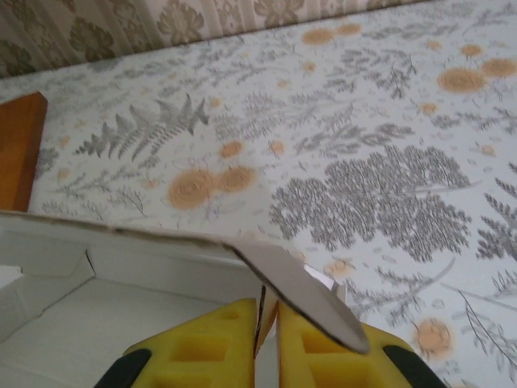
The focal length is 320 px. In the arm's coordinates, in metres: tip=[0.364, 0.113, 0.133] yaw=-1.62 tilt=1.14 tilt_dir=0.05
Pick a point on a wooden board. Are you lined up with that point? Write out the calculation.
Wooden board: at (22, 115)
Where the gripper would land if it went straight down: (304, 380)
Offset right in the image: about -0.318 m
Offset up in the image: about 0.292 m
Image right, in the arm's axes = (cos(yaw), sin(yaw)) = (cos(-1.62), sin(-1.62)) = (-0.049, -0.999)
Image up, in the arm's axes = (-sin(yaw), cos(yaw)) = (0.999, -0.049)
Move = offset right * image right + offset up * image up = -0.318 * (-0.049, -0.999) + 0.292 * (0.999, -0.049) = (0.307, 0.303) m
Goal = tip + move = (0.364, 0.113) + (0.307, 0.303) = (0.671, 0.416) m
Distance to move = sqrt(0.307^2 + 0.303^2) = 0.431 m
Lined up (within 0.02 m)? 0.431 >= 0.02, so no
